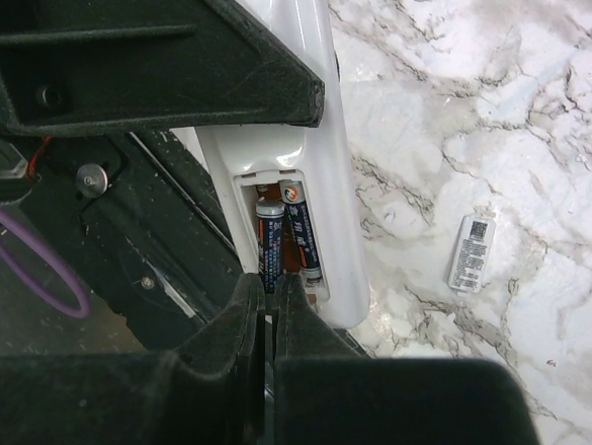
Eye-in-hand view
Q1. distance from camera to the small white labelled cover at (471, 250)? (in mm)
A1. Around 300 millimetres

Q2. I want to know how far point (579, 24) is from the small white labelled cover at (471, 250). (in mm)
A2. Around 169 millimetres

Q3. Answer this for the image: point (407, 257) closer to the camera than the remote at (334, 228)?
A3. No

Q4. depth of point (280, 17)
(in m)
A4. Around 0.103 metres

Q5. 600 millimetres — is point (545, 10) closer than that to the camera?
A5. Yes

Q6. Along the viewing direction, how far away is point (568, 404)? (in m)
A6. Around 0.309 metres

